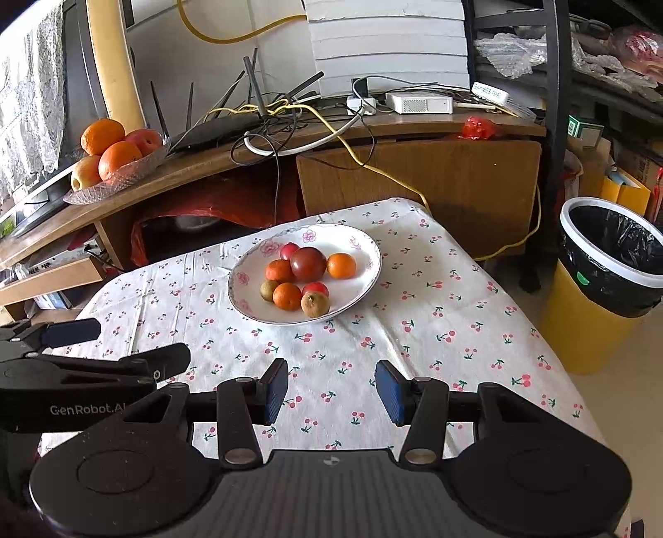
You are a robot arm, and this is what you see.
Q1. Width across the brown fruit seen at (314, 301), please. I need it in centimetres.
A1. 2.7 centimetres

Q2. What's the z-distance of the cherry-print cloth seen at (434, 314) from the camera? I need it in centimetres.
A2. 28.9 centimetres

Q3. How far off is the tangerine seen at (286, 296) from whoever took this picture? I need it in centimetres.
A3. 30.8 centimetres

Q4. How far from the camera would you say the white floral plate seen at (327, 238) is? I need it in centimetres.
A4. 39.1 centimetres

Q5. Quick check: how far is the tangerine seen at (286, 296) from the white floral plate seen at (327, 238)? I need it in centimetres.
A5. 11.8 centimetres

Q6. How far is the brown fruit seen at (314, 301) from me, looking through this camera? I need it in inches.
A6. 11.2 inches

